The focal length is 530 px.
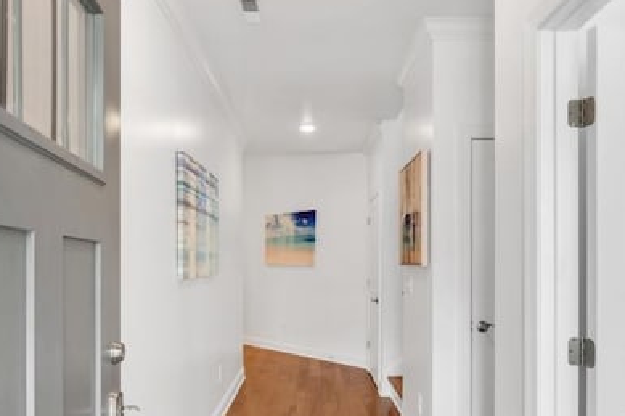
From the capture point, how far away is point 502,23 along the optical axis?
6.45 feet

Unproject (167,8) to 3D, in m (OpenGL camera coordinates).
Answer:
(-0.70, 0.96, -2.67)

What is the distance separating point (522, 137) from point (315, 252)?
5143 millimetres

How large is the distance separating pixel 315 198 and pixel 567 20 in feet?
17.6

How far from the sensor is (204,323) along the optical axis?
3.46 meters

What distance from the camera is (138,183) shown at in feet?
7.16

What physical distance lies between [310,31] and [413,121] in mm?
977

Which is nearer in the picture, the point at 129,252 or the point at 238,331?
the point at 129,252

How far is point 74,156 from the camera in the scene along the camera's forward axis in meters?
0.84

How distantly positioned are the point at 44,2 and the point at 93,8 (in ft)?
0.62

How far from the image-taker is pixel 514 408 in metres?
1.69

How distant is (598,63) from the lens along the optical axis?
1.54 m

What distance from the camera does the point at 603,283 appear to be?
1486 millimetres

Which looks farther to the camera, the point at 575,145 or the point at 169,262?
the point at 169,262

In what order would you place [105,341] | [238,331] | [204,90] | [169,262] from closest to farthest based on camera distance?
[105,341] < [169,262] < [204,90] < [238,331]

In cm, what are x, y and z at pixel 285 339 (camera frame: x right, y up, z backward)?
(-37, -177, -687)

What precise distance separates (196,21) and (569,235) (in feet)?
7.67

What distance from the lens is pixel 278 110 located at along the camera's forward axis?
4872 mm

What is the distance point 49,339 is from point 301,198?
20.4 feet

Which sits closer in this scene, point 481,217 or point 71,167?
point 71,167

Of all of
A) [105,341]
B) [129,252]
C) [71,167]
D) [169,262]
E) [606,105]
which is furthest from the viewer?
[169,262]

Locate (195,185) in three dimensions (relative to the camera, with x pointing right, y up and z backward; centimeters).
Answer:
(-69, 12, -311)

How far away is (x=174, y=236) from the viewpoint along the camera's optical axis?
272cm
